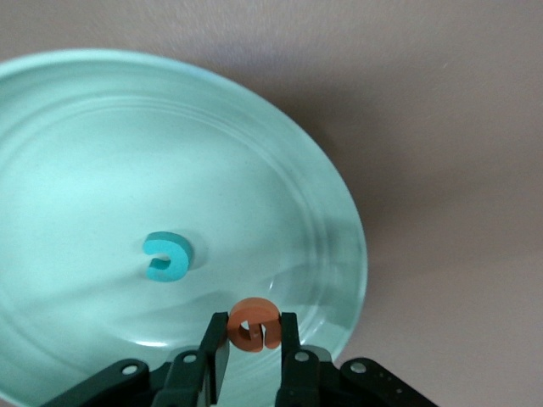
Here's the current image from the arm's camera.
> what depth is the spot at (113, 302) at
Reply in plain English.
Close to 0.169 m.
> Is the spot at (511, 153) less than 0.2 m away from where the picture was taken? Return a boolean.
True
> What's the z-distance of the spot at (205, 91) from the camera? Reply in plain English.
0.117 m.
> How far is it from the spot at (104, 309) over to the spot at (511, 153)? Reply in plain English.
Estimated: 0.219 m.
> Which is further into the scene, the spot at (214, 115) or the spot at (282, 259)? Reply in plain English.
Looks like the spot at (282, 259).
> Farther one, the spot at (60, 100) or the spot at (104, 309)? Reply in plain English.
The more distant is the spot at (104, 309).
> Give an estimate of the distance between the spot at (282, 259) and the spot at (113, 302). Reply in plain English.
Roughly 0.090 m.
